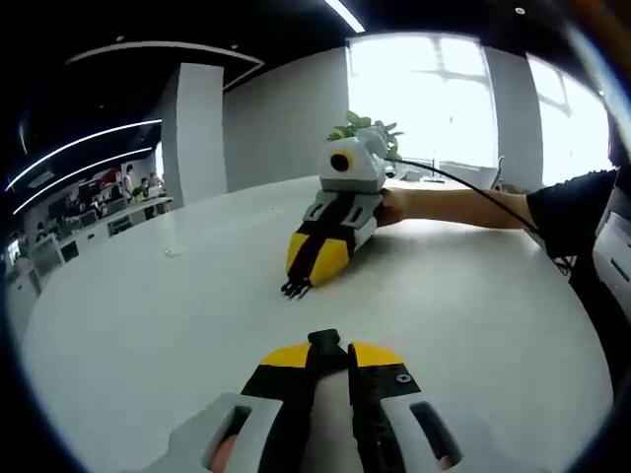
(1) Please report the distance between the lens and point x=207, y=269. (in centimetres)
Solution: About 24.6 cm
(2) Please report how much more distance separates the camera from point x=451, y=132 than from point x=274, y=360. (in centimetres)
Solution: About 158.2 cm
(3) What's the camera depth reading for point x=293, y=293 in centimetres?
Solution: About 19.3 cm
